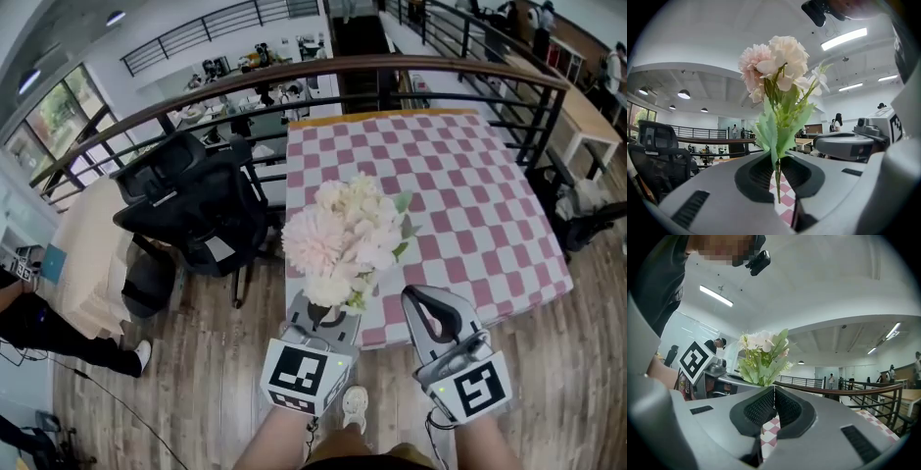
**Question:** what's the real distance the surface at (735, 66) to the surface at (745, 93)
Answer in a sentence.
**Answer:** Going straight from the surface at (735, 66) to the surface at (745, 93) covers 3297mm.

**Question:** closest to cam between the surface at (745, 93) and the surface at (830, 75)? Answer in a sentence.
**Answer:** Weighing the surface at (745, 93) against the surface at (830, 75) for camera distance, the nearer is the surface at (830, 75).

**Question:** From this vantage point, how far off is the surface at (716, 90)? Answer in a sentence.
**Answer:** The z-distance from the camera to the surface at (716, 90) is 3267mm.

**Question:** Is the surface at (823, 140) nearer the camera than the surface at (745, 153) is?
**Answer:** Yep.

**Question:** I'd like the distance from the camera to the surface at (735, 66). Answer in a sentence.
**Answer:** The range from the camera to the surface at (735, 66) is 1010mm.

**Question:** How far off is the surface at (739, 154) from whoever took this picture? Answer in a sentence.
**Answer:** As far as I can tell, the surface at (739, 154) is 940mm from the camera.

